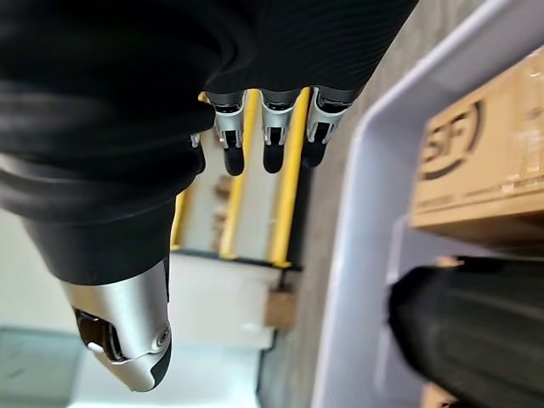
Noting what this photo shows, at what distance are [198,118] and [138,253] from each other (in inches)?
1.44

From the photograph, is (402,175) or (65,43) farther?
(402,175)

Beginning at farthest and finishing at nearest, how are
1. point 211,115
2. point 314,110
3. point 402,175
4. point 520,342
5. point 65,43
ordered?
point 402,175
point 520,342
point 314,110
point 211,115
point 65,43

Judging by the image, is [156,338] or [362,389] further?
[362,389]

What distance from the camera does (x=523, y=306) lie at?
0.195 meters

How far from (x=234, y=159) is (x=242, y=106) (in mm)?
35

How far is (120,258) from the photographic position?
6.6 centimetres

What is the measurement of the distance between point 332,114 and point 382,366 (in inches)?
13.22

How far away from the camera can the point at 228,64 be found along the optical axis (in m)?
0.063

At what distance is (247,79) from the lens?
7.9 centimetres

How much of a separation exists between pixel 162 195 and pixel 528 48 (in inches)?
13.35

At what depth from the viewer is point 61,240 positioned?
2.33 inches

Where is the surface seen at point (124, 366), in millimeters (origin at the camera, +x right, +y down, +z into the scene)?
(-41, 46, 82)

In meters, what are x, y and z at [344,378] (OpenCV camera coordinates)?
(0.110, 0.208, 0.346)

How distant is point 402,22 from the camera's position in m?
0.069

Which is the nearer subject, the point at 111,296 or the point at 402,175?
the point at 111,296

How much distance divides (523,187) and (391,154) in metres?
0.162

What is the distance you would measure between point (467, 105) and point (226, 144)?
241 mm

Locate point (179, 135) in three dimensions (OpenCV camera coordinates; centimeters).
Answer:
(-1.7, -1.7, 5.7)

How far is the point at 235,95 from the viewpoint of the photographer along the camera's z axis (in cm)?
12.5

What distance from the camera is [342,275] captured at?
354mm

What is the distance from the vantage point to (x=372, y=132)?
33.9cm

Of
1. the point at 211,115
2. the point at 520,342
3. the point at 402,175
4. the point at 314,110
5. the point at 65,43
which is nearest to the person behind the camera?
the point at 65,43
